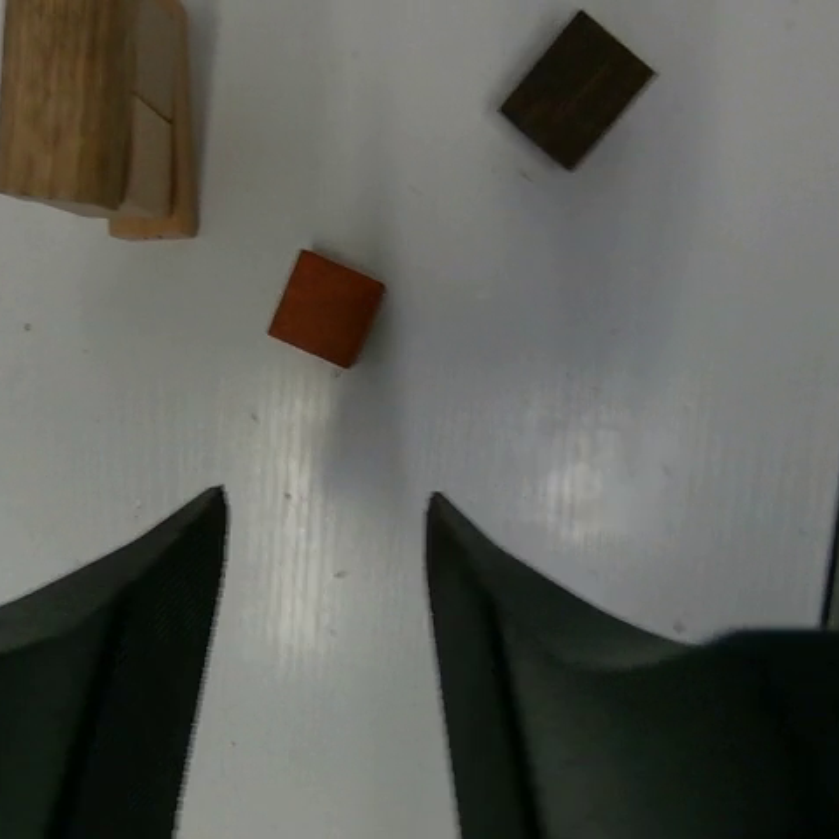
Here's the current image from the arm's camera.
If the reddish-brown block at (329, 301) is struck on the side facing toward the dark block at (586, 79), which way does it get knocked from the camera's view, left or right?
Left

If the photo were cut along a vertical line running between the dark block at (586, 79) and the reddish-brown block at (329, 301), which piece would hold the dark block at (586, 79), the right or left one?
Right

